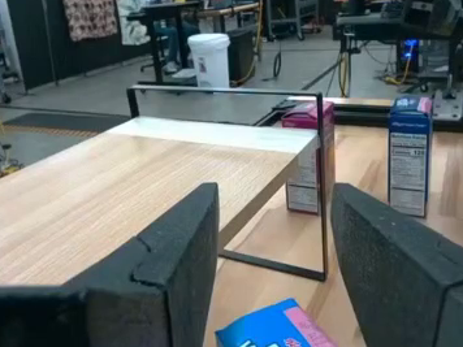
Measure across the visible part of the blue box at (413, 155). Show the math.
True size ≈ 4.1 cm
Opposite edges: (389, 155), (429, 156)
Size in pixels = √((429 − 389)² + (156 − 155)²) = 40 px
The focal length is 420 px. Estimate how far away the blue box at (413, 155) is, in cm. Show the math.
Depth = focal length × true size ÷ size in pixels = 420 × 4.1 ÷ 40 = 43.0 cm
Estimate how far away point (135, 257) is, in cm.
6.6
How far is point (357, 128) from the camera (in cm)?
76.8
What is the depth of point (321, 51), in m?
5.366
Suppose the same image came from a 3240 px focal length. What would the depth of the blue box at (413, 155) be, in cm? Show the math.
Depth = focal length × true size ÷ size in pixels = 3240 × 4.1 ÷ 40 = 332.1 cm
